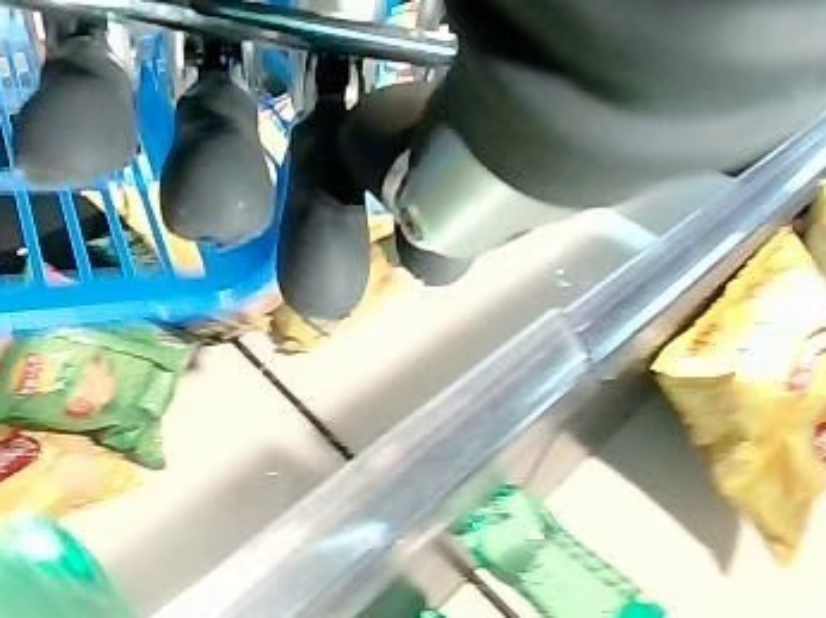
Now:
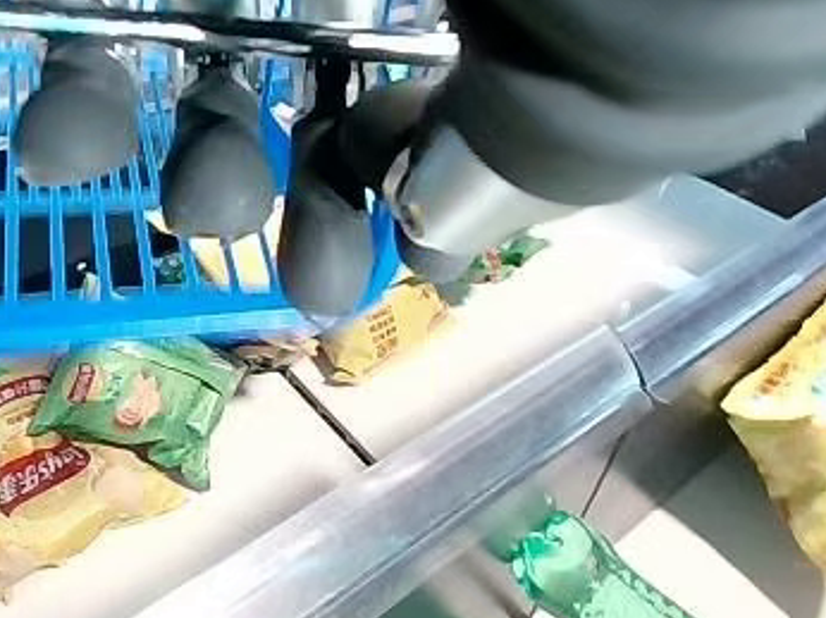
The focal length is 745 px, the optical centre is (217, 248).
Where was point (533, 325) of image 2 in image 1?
[473, 283]
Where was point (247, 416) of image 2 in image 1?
[198, 389]
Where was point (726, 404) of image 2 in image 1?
[658, 364]
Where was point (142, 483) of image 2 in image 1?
[96, 467]
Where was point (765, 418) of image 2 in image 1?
[692, 376]
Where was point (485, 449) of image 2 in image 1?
[444, 444]
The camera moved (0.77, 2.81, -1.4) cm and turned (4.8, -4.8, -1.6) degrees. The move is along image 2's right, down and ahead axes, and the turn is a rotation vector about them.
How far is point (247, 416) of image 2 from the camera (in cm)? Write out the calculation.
In image 1: (198, 389)
Lens distortion: small
With the camera's turn undone = (198, 389) rotated by (-4.8, 4.8, 1.6) degrees = (256, 455)
Parallax in y = 455 - 416 = 39 px
Pixels from centre = 455 - 248 = 207 px
Depth = (focal length * move down - pixels from centre * move ahead) / parallax = (745 * 2.81 - 207 * (-1.4)) / 39 = (2093.45 - (-289.8)) / 39 = 2383.25 / 39 = 61.1 cm
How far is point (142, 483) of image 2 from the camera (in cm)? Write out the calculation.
In image 1: (96, 467)
Lens distortion: small
With the camera's turn undone = (96, 467) rotated by (-4.8, 4.8, 1.6) degrees = (150, 531)
Parallax in y = 531 - 483 = 48 px
Pixels from centre = 531 - 248 = 283 px
Depth = (focal length * move down - pixels from centre * move ahead) / parallax = (745 * 2.81 - 283 * (-1.4)) / 48 = (2093.45 - (-396.2)) / 48 = 2489.65 / 48 = 51.9 cm
